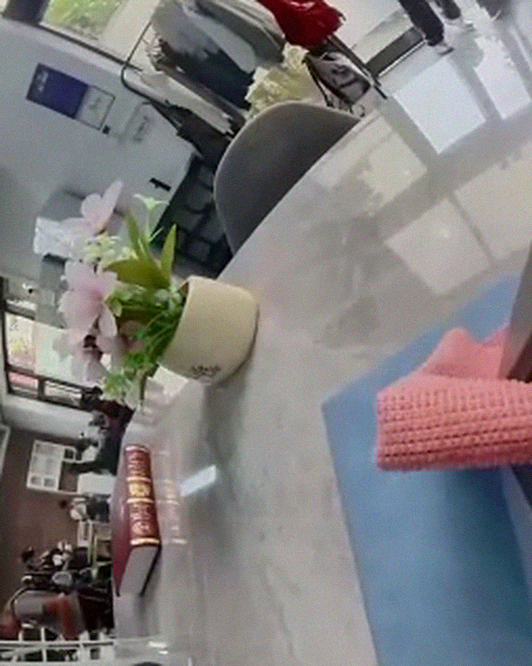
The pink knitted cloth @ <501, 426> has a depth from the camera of 5.8 cm.
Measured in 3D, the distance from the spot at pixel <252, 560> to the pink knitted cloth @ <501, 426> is 24.1 cm.
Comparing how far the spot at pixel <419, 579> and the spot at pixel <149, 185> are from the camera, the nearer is the spot at pixel <419, 579>.
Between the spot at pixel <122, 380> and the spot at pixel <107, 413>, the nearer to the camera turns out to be the spot at pixel <122, 380>.
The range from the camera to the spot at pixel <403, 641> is 9.1 cm.
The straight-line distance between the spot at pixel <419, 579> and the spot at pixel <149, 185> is 321.3 cm.
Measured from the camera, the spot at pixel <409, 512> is 12.1 cm away.
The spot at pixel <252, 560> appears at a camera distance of 21.9 cm.
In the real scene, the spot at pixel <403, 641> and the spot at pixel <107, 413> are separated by 572.0 cm, point to point.
